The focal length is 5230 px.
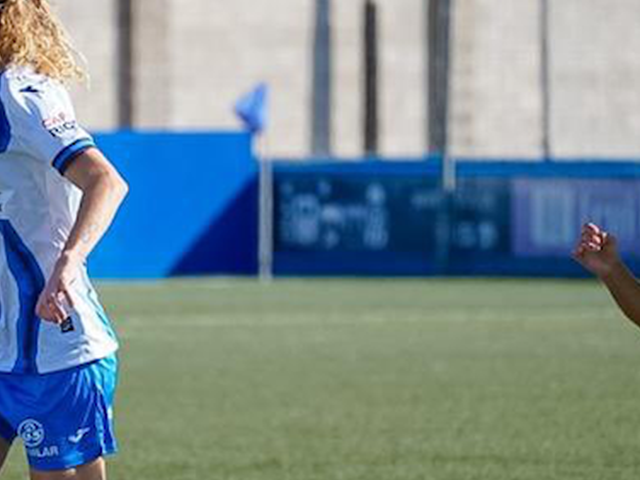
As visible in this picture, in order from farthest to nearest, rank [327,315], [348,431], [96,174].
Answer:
[327,315]
[348,431]
[96,174]

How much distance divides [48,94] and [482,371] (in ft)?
72.3

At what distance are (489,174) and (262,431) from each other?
30459mm

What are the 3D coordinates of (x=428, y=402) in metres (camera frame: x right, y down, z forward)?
(0.63, 0.94, 30.38)

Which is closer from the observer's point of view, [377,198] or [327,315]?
[327,315]

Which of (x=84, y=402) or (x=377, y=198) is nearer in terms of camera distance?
(x=84, y=402)

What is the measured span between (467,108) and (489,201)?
71.8 ft

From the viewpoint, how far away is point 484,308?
4636 cm

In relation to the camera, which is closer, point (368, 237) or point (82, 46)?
point (368, 237)

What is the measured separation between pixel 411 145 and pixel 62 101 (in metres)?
67.2

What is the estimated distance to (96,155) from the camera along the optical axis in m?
11.9

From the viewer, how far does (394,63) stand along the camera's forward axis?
78.7m

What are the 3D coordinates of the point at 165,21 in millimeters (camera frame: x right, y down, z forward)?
(-2217, -3149, 75335)

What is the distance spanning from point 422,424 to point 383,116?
50692 mm

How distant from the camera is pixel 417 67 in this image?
79.1 m

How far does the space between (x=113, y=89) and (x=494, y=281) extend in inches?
806

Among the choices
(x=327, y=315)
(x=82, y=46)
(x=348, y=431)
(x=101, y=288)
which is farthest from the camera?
(x=82, y=46)

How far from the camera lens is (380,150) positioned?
7861 cm

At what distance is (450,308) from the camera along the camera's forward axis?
4648cm

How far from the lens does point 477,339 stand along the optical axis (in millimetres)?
39438

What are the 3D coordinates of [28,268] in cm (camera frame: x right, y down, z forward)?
(-68, 6, 1210)

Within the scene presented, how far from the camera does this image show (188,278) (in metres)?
58.8

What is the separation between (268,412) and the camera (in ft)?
97.2
